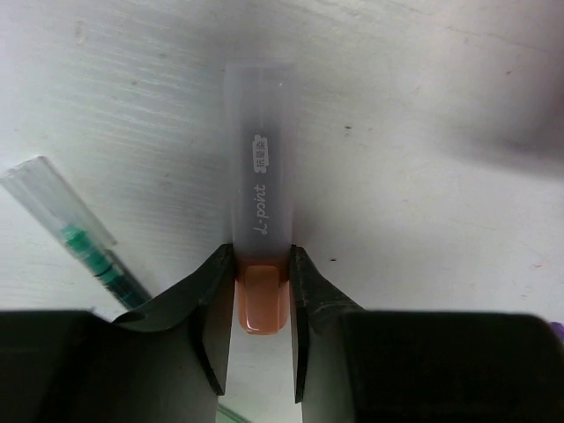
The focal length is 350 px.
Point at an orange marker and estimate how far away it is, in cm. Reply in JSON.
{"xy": [259, 85], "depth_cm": 11.1}
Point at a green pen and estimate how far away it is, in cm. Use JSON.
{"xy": [33, 182], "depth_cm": 12.7}
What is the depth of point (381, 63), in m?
0.114
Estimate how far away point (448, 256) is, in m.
0.163
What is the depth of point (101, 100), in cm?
11.3
